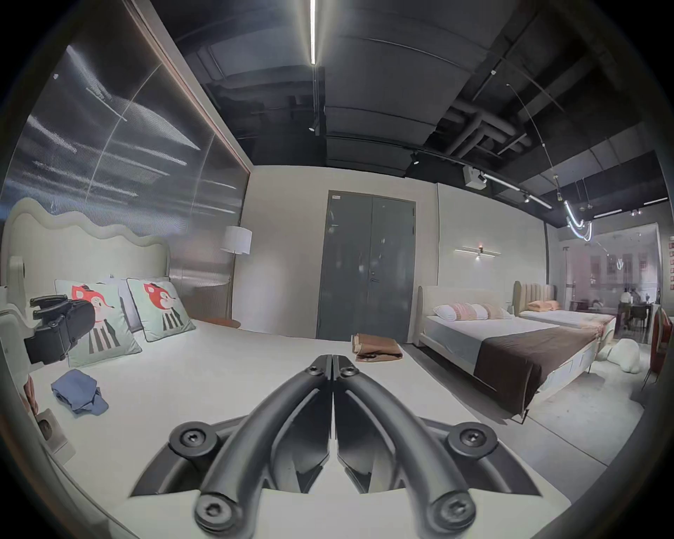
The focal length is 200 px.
Is point (496, 234) nearer than 1.3 meters to the camera or not?

No

Estimate the true distance between point (417, 166) and point (496, 234). [meters]

2.10 meters

I want to know how far point (260, 239) is from point (176, 264). [meters]

1.52 meters

Report the depth value at point (227, 317). [meters]

2.71 meters

